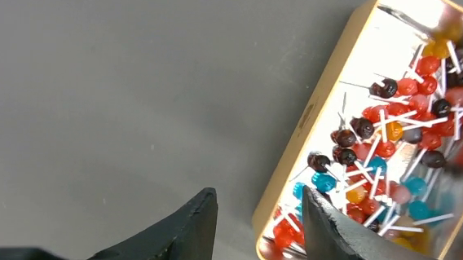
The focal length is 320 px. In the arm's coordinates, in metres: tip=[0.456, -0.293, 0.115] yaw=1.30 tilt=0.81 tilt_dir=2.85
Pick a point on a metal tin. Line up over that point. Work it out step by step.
Metal tin: at (386, 31)
Going straight down, the gripper lands at: (256, 171)
Offset right in the picture: about 0.096 m
Offset up in the picture: about 0.104 m
Picture right, in the arm's axes = (cos(yaw), sin(yaw)) = (cos(1.30), sin(1.30)) = (0.267, 0.964)
Picture up, in the arm's axes = (-sin(yaw), cos(yaw)) = (-0.964, 0.267)
Move = offset right * picture right + offset up * picture up = 0.096 * (0.267, 0.964) + 0.104 * (-0.964, 0.267) = (-0.075, 0.120) m
Goal = tip + move = (0.456, -0.293) + (-0.075, 0.120) = (0.381, -0.173) m
Distance to move = sqrt((-0.075)^2 + 0.120^2) = 0.142 m
Already lined up (within 0.02 m)? 0.142 >= 0.02, so no
